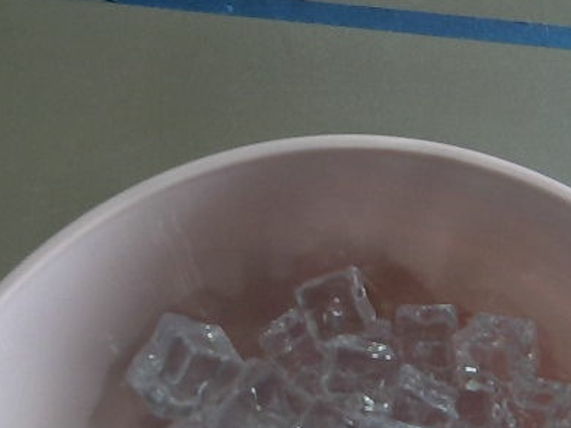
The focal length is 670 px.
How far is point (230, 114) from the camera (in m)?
0.262
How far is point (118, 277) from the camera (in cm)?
17.0
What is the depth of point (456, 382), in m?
0.200
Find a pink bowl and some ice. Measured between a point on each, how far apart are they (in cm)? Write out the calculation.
Pink bowl: pixel (21, 424), depth ≈ 17.1 cm
Ice: pixel (190, 364), depth ≈ 20.0 cm
Difference across the image ≈ 3.9 cm
Depth difference = 20.0 − 17.1 = 2.9 cm
Straight-line distance = √(difference across the image² + depth difference²) = √(3.9² + 2.9²) = 4.9 cm
